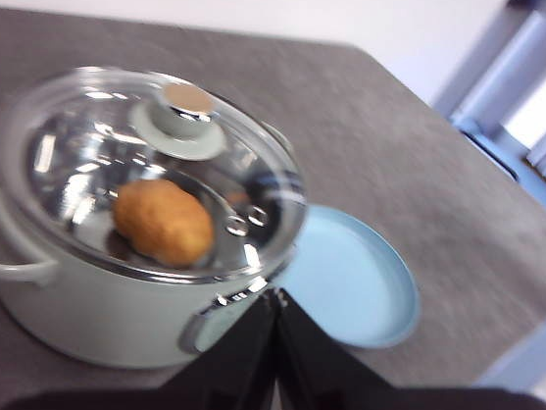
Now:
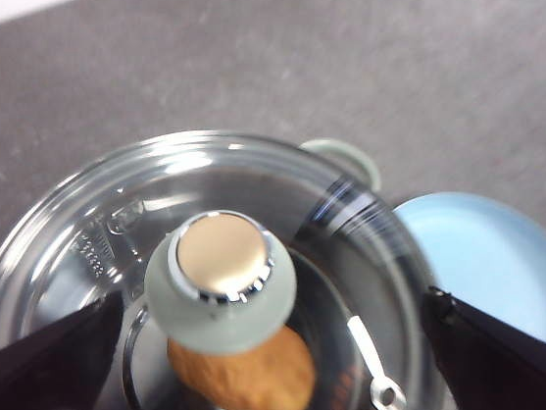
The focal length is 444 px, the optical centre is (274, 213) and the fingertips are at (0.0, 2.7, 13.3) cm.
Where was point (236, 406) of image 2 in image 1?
[154, 234]
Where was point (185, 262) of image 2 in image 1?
[167, 94]
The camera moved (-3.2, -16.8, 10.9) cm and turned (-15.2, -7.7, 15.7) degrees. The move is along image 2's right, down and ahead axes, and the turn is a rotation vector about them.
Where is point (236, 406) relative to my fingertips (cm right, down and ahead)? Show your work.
Same point in image 1: (154, 234)
Lens distortion: small
Without the rotation = (154, 234) rotated by (15.2, 7.7, -15.7) degrees = (208, 141)
Parallax in y = 141 - 406 = -265 px
Pixels from centre = 141 - 213 = -72 px
Depth = (focal length × move down - pixels from centre × move ahead) / parallax = (444 × (-16.8) - (-72) × 10.9) / (-265) = (-7459.2 - (-784.8)) / (-265) = -6674.4 / (-265) = 25.2 cm
Right of the camera = (x - centre x) × depth / focal length = (236 - 274) × 25.2 / 444 = -2.2 cm
Down from the camera = (y - centre y) × depth / focal length = (406 - 213) × 25.2 / 444 = 11.0 cm
From the fingertips = (right, down, depth) - fingertips = (-2.2, 11.0, 25.2) - (0.0, 2.7, 13.3) = (-2.2, 8.3, 11.9) cm
Between the fingers? no
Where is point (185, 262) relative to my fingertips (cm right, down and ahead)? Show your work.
Same point in image 1: (167, 94)
Lens distortion: small
Without the rotation = (167, 94) rotated by (15.2, 7.7, -15.7) degrees = (173, -8)
Parallax in y = -8 - 262 = -270 px
Pixels from centre = -8 - 213 = -221 px
Depth = (focal length × move down - pixels from centre × move ahead) / parallax = (444 × (-16.8) - (-221) × 10.9) / (-270) = (-7459.2 - (-2408.9)) / (-270) = -5050.3 / (-270) = 18.7 cm
Right of the camera = (x - centre x) × depth / focal length = (185 - 274) × 18.7 / 444 = -3.7 cm
Down from the camera = (y - centre y) × depth / focal length = (262 - 213) × 18.7 / 444 = 2.1 cm
From the fingertips = (right, down, depth) - fingertips = (-3.7, 2.1, 18.7) - (0.0, 2.7, 13.3) = (-3.7, -0.6, 5.4) cm
Between the fingers? no
